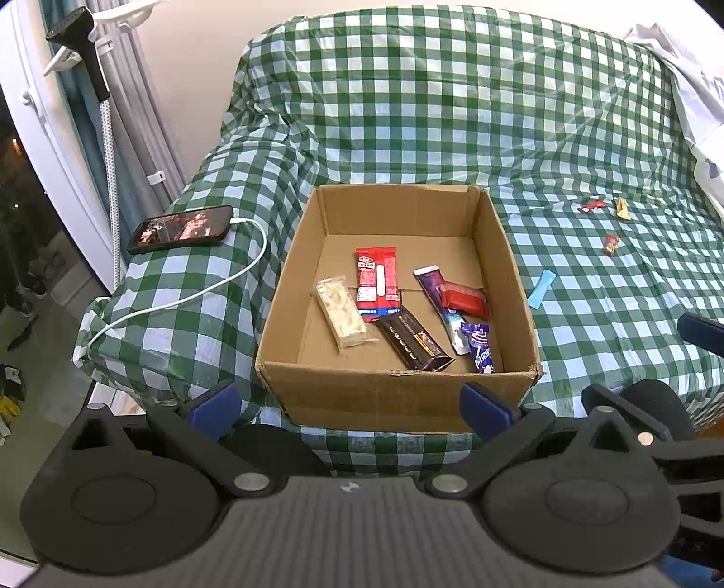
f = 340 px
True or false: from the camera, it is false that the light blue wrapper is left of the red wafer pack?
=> true
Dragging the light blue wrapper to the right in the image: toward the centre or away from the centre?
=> away from the centre
